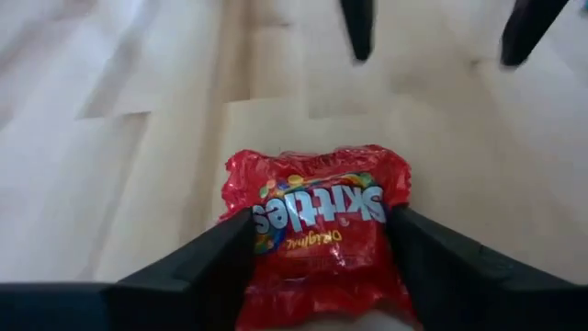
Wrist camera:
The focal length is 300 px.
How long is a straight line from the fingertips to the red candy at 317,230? Around 1.0 cm to the red candy at 317,230.
